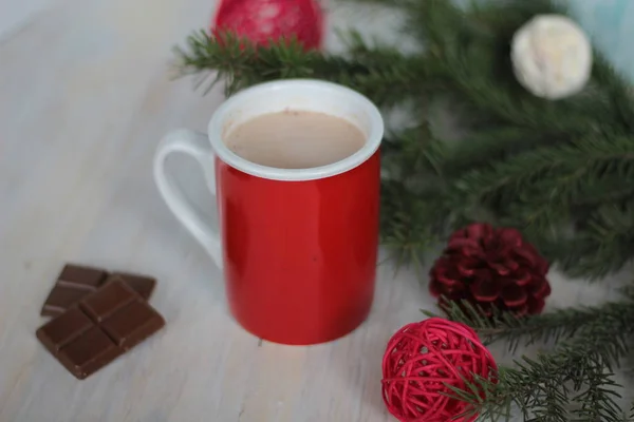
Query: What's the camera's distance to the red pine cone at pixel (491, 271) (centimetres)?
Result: 58 centimetres
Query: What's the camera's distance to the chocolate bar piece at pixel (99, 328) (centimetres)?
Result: 59 centimetres
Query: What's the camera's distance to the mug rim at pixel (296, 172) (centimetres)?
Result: 52 centimetres
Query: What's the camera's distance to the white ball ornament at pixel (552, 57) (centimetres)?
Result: 60 centimetres
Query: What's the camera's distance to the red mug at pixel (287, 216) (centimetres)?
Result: 54 centimetres
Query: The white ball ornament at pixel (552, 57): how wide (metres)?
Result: 0.04 metres
